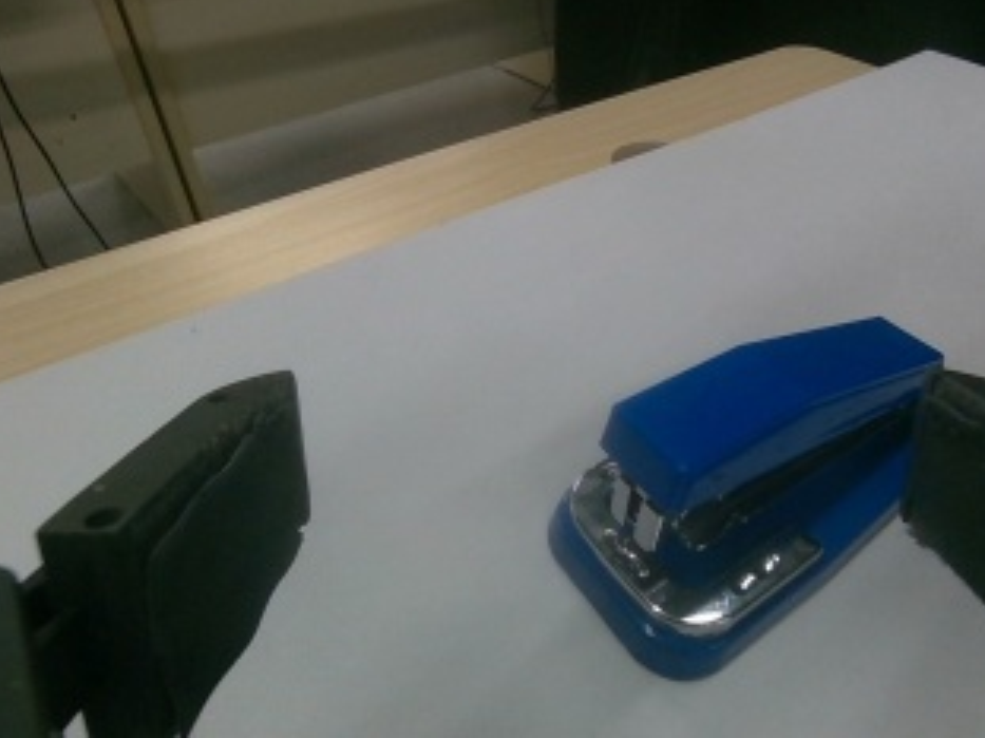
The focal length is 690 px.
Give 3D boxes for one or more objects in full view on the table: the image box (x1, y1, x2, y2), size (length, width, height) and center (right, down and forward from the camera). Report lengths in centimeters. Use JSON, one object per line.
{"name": "blue stapler", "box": [551, 320, 941, 678], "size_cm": [11.0, 5.2, 5.8], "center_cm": [7.3, 2.4, 16.7]}

